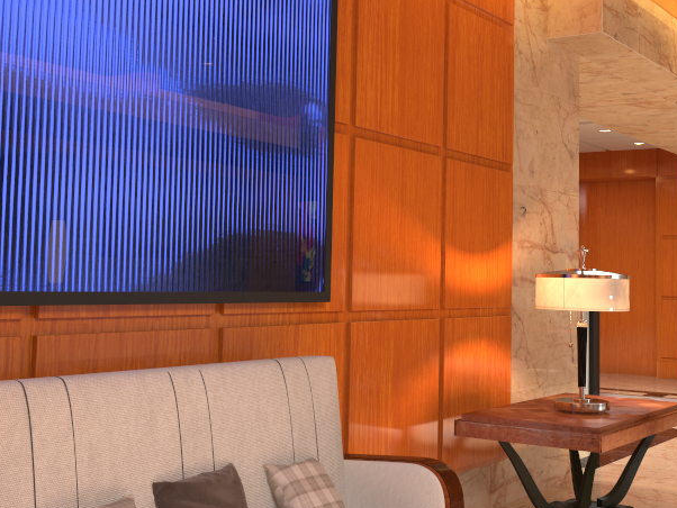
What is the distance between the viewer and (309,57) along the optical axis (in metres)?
3.95

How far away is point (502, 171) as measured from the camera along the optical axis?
5450 millimetres

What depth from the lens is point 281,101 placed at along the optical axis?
3812 mm

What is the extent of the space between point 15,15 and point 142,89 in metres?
0.51

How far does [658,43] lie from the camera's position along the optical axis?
6710 mm

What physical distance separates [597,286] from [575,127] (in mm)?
2042

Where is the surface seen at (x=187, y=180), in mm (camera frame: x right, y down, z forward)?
(-513, -252, 3407)

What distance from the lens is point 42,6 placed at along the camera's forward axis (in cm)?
292

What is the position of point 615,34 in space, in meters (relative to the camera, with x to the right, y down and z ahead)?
(1.72, -1.36, 6.03)

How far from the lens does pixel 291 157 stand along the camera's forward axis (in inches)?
152

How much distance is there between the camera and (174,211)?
3.36 m

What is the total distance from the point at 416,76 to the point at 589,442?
6.07ft

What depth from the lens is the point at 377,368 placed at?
14.6 ft

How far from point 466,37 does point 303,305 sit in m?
1.91

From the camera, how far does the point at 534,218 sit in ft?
19.3

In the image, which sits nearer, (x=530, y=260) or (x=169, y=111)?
(x=169, y=111)

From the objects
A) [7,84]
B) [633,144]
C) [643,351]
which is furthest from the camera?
[643,351]

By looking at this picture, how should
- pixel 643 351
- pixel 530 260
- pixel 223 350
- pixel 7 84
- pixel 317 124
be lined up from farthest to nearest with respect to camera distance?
pixel 643 351 > pixel 530 260 > pixel 317 124 > pixel 223 350 > pixel 7 84

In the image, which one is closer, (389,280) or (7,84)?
(7,84)

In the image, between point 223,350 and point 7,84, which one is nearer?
point 7,84

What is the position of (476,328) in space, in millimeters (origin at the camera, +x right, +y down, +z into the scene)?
(719, 389, 5202)

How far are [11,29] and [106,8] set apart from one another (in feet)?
1.19

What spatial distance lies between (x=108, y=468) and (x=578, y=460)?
3.18 metres
